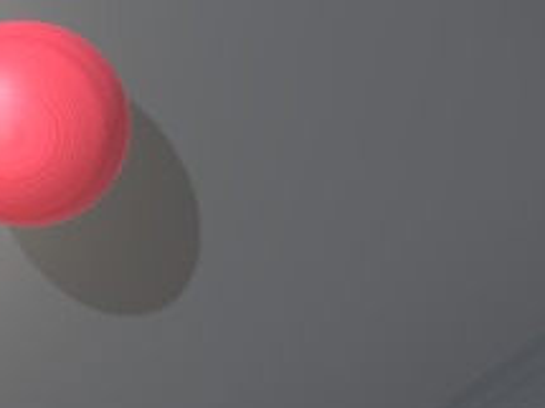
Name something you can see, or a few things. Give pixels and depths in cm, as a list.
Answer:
- ball (26, 122): 19.6 cm
- bin (307, 254): 24.7 cm

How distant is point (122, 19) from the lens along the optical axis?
23.6 cm

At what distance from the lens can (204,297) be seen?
247 millimetres

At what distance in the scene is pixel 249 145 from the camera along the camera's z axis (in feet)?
0.794

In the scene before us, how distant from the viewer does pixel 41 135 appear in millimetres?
197

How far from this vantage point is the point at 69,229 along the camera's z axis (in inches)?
9.56
